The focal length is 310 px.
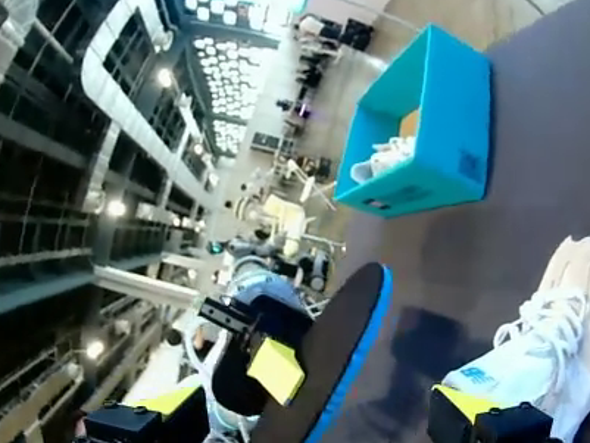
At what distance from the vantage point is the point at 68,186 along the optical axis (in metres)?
4.557

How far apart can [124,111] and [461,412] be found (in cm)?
653.3

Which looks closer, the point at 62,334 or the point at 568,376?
the point at 568,376

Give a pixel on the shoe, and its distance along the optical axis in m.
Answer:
(549, 334), 0.168 m

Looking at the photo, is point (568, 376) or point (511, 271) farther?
point (511, 271)

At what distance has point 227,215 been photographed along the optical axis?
6.788 meters

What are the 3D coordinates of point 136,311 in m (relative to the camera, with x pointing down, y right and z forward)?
(2.044, -3.993, 6.742)

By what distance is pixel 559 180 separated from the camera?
277 mm

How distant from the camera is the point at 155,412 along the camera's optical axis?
0.070 m

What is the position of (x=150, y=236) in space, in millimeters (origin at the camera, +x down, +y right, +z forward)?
(235, -3465, 6897)

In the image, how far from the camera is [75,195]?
483.6 centimetres

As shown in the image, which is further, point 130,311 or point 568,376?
point 130,311

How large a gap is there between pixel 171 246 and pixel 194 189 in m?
1.466

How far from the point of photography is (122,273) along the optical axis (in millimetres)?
5634

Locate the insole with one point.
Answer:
(320, 356)

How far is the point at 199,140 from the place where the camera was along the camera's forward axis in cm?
718.1

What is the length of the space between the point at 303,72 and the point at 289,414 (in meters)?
7.367

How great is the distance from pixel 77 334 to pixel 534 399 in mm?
7258

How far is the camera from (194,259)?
6.585 metres
